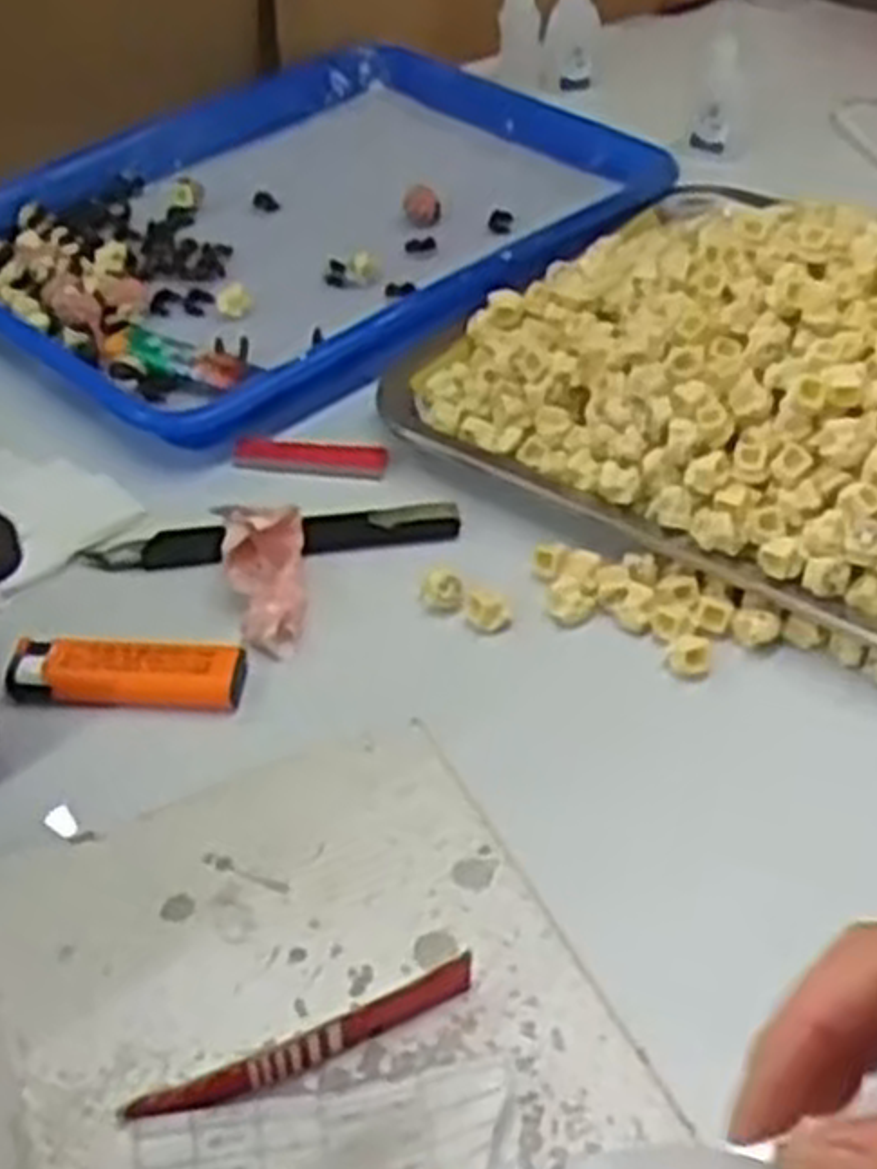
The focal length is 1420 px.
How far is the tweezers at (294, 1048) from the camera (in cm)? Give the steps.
Edges: (130, 1121), (472, 969)
Physical span across the line of sight ≈ 10.1 cm
Apparent span = √((472 − 130)² + (1121 − 969)²) = 374 px
Distance = focal length × physical span / apparent span = 1420 × 10.1 / 374 = 38.3 cm
